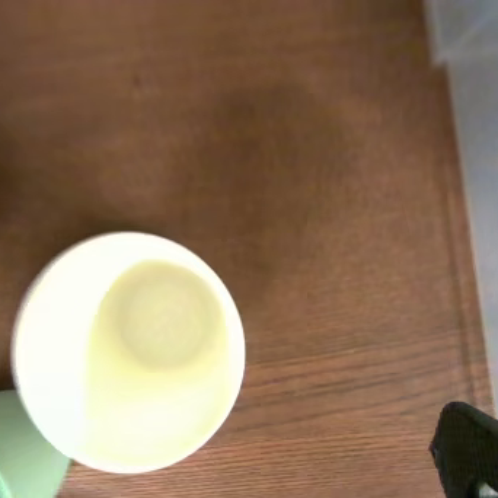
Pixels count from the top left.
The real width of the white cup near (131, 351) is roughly 8 cm.
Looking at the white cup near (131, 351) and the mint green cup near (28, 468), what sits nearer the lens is the mint green cup.
